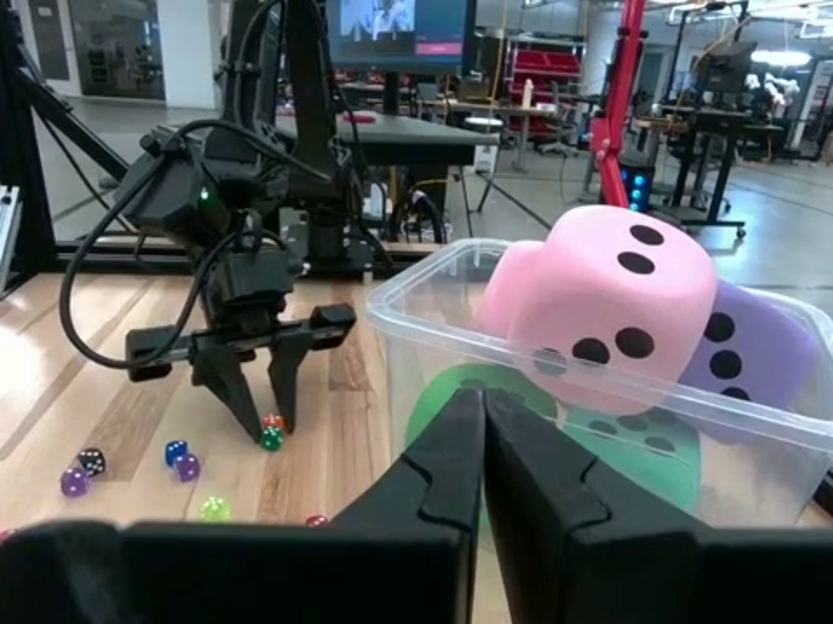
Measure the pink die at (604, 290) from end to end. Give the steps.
Real size ~ 9.9 cm
Edge pixels: (553, 392), (642, 216)
Apparent size = sqrt((642 - 553)**2 + (392 - 216)**2) = 197 px
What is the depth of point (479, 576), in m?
0.33
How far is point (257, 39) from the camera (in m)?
0.47
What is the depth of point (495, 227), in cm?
363.6
